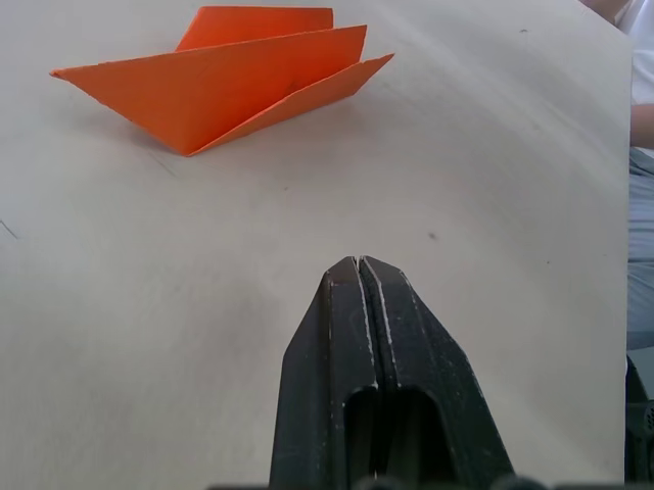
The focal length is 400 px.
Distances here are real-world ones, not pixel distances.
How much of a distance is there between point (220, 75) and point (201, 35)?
5.5cm

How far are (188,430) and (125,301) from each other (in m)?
0.05

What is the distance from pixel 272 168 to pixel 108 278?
0.08 m

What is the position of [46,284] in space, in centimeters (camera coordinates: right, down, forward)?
(-9.0, 1.3, 12.7)

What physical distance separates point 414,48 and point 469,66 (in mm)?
52

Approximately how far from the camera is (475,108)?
288 millimetres

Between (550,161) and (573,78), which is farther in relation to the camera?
(573,78)

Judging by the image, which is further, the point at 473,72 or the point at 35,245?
the point at 473,72

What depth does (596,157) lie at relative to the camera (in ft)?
1.02

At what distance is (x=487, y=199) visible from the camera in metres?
0.23

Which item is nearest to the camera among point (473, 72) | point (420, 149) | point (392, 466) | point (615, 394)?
point (392, 466)

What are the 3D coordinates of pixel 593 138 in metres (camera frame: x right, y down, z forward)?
(0.220, -0.088, 0.329)

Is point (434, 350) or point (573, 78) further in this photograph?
point (573, 78)

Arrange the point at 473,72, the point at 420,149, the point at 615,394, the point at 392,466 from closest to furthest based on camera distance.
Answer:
1. the point at 392,466
2. the point at 615,394
3. the point at 420,149
4. the point at 473,72

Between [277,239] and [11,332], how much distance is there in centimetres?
9.1

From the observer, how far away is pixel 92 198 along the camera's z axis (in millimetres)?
149

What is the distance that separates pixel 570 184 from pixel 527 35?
0.24 m

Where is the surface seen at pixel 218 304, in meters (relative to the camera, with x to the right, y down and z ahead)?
(-0.038, 0.021, 0.140)

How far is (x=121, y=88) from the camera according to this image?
0.14m

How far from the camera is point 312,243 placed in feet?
0.55

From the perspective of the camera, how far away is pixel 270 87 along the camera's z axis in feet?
0.59

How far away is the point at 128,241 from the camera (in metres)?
0.14

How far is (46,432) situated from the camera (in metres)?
0.11
